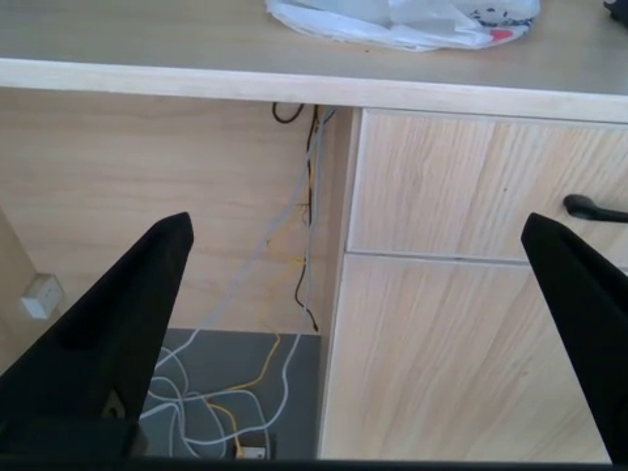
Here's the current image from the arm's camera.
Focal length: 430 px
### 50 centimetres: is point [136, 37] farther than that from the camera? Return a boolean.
false

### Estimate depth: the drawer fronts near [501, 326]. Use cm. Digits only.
42.2

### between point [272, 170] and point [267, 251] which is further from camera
point [267, 251]

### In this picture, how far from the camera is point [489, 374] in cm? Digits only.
48.1

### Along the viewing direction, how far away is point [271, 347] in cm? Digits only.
118.9

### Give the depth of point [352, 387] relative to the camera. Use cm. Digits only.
51.3

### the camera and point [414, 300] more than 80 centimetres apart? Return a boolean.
false

